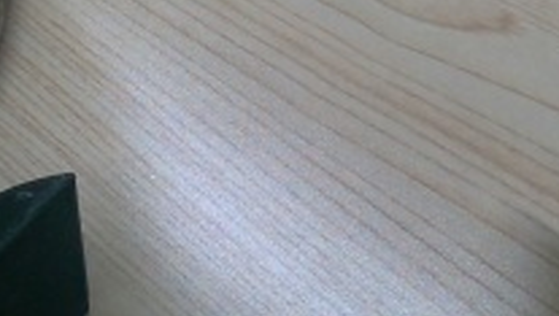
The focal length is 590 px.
### camera to point (x=482, y=247) distance pls
around 10.2 cm

### camera to point (x=503, y=31) distance pls
around 12.6 cm

### camera to point (x=490, y=209) distance pls
around 10.6 cm

### camera to point (x=241, y=214) distance pls
around 10.6 cm

### camera to point (x=549, y=287) distance pls
around 9.9 cm

### camera to point (x=157, y=66) distance pls
around 12.3 cm

### What's the camera's distance to point (x=68, y=225)?
around 8.6 cm

### How far is point (x=241, y=214) away from point (x=482, y=247)?
around 4.3 cm

